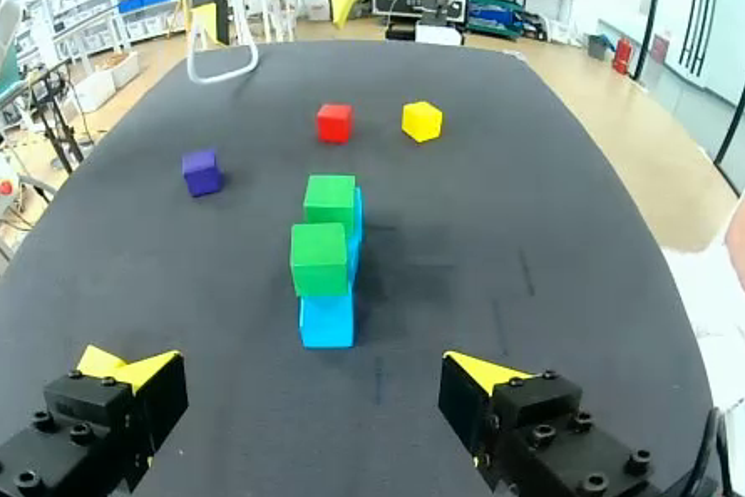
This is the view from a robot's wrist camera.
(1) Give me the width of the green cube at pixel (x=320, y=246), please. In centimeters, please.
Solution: Approx. 2.9 centimeters
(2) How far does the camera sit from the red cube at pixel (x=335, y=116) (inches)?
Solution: Approx. 13.6 inches
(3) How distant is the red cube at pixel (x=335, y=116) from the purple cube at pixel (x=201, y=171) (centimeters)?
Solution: Approx. 14.3 centimeters
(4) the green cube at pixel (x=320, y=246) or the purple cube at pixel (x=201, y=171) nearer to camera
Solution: The green cube
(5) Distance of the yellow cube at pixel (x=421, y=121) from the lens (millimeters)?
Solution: Approx. 343 millimeters
